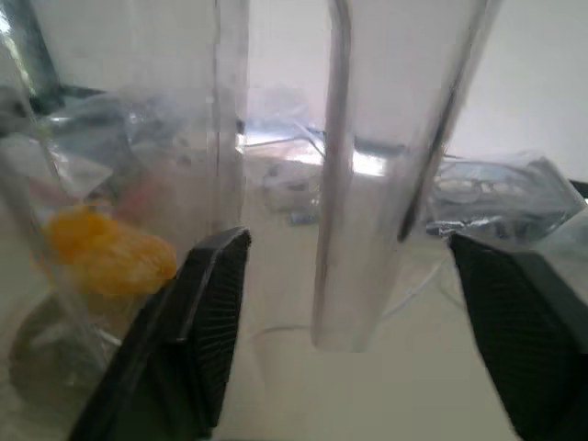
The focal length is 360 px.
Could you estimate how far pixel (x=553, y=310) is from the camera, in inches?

2.4 inches

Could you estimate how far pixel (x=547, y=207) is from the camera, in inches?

16.6 inches

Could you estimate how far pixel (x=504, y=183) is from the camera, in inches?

17.8 inches

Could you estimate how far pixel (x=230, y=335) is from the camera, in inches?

3.1 inches

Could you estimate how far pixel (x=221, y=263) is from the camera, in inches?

3.0 inches

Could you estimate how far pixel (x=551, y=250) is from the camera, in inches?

14.3 inches

